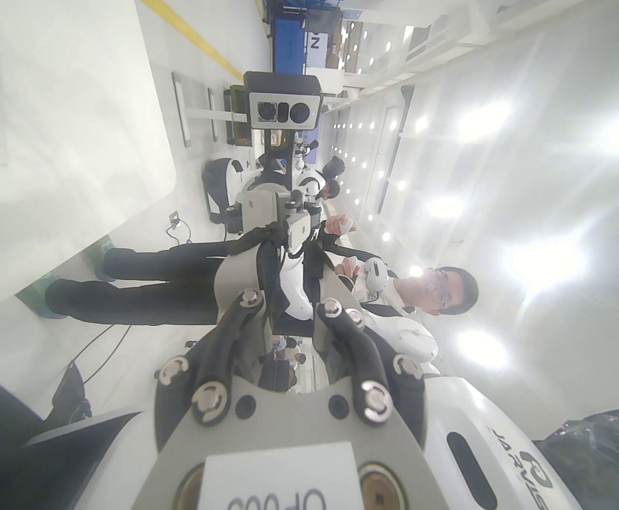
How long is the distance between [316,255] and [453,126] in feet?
19.433

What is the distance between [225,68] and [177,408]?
11.148 feet

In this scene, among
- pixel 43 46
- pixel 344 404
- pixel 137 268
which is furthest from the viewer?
pixel 137 268

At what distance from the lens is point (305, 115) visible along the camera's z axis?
7.69 inches

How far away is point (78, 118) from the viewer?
28.3cm

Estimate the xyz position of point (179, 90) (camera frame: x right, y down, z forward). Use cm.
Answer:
(-88.5, -122.3, 161.2)

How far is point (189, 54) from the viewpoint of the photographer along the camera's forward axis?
1.787 meters

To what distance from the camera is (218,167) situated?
218.7cm

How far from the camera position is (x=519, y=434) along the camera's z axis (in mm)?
298

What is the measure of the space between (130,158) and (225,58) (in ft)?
9.902

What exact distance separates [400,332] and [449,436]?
215mm

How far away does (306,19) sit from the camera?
420.5 cm

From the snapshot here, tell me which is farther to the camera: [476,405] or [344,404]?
[476,405]

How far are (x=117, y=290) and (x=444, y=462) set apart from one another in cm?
109.6

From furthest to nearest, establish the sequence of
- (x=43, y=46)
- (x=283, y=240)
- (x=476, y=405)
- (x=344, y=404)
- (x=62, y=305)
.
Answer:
(x=62, y=305)
(x=476, y=405)
(x=43, y=46)
(x=283, y=240)
(x=344, y=404)

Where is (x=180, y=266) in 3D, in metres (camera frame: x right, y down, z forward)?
(-0.538, 0.059, 0.991)

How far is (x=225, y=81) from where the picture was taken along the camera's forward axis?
8.437 feet

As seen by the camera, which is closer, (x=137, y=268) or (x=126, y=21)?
(x=126, y=21)

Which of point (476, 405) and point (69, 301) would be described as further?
point (69, 301)

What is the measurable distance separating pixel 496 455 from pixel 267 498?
398 millimetres

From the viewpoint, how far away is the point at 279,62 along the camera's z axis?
4.511m

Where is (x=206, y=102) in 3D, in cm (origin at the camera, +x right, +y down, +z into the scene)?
(-90.2, -149.6, 212.9)

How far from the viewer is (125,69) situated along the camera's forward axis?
350 millimetres
